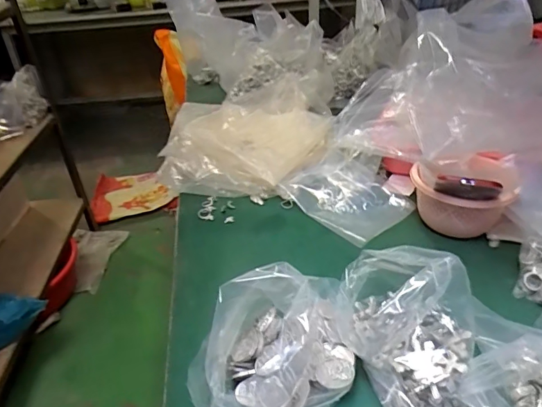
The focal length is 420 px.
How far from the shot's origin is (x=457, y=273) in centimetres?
42.2

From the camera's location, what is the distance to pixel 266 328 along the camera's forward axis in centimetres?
45.5

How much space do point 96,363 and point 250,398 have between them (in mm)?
1108

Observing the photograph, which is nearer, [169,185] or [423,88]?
[423,88]

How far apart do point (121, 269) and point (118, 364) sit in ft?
1.343

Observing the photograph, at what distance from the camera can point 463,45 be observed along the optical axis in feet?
2.103

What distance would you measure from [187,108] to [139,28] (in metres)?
1.264

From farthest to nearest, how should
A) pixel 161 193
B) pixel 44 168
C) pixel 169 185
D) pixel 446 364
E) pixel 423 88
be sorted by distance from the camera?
pixel 44 168
pixel 161 193
pixel 169 185
pixel 423 88
pixel 446 364

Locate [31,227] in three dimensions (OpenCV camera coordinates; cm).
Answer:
(-91.0, 9.1, 157.4)

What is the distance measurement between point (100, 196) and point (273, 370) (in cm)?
189.8

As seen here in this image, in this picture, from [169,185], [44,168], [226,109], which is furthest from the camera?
[44,168]

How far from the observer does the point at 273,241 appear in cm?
66.0

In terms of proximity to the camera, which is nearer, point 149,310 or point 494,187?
point 494,187

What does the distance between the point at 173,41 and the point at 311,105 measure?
2.024 ft

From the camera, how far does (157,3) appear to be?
6.004ft

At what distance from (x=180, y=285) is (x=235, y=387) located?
18.5cm

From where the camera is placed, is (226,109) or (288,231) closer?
(288,231)

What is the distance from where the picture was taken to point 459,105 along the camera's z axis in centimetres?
59.7

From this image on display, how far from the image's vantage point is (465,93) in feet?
1.982

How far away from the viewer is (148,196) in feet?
6.553

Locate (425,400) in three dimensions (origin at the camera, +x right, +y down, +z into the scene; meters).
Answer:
(0.147, 0.187, 0.407)

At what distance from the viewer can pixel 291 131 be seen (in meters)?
0.904

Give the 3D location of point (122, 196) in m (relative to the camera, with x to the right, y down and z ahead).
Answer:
(-0.731, -0.036, 2.054)
